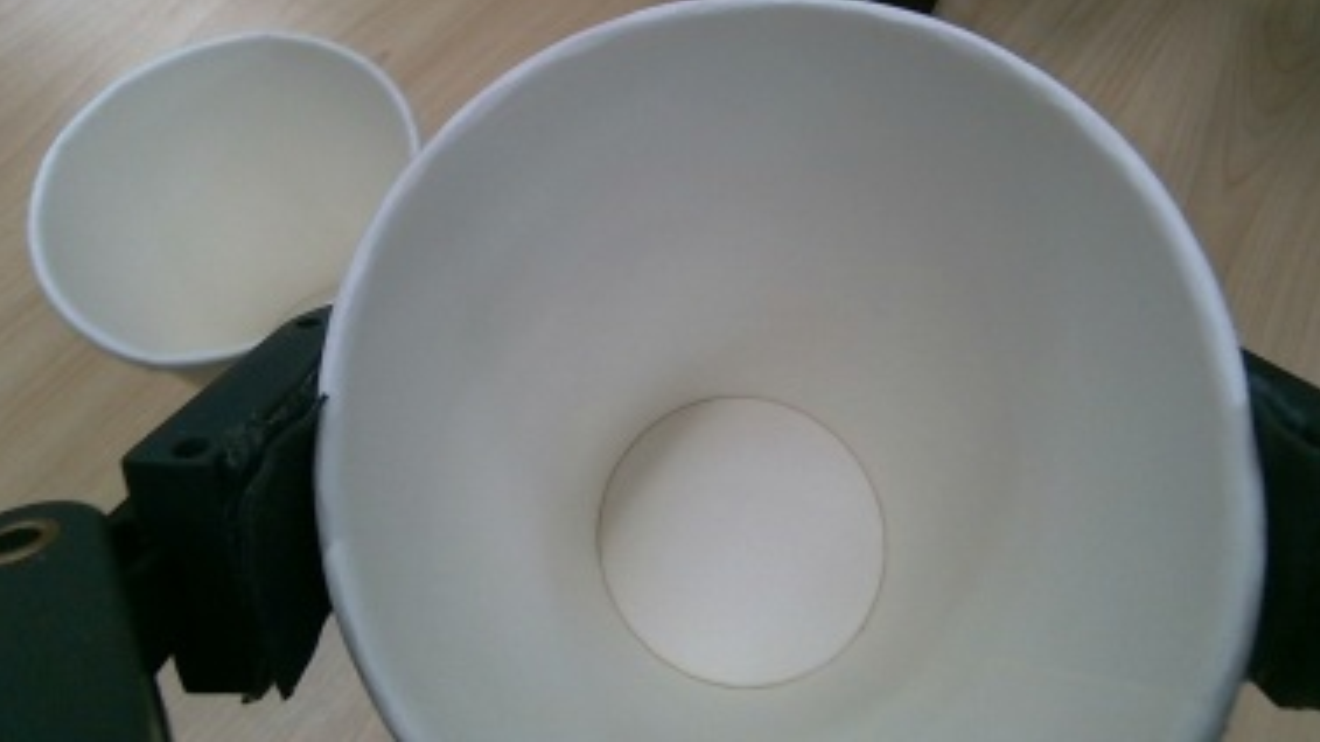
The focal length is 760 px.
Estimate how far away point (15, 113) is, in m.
0.26
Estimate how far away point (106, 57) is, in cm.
27.6
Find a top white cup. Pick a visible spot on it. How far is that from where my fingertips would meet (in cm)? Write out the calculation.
Where the fingertips would meet: pixel (712, 372), depth ≈ 11.4 cm
Top white cup: pixel (222, 169), depth ≈ 17.9 cm
Forward = object depth - fingertip depth = 17.9 - 11.4 = 6.5 cm
Right of the fingertips ≈ -11.0 cm
Down from the fingertips ≈ -4.4 cm
Total distance = sqrt(forward^2 + right^2 + down^2) = sqrt(6.5^2 + (-11.0)^2 + (-4.4)^2) = 13.5 cm
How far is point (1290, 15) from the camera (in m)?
0.33
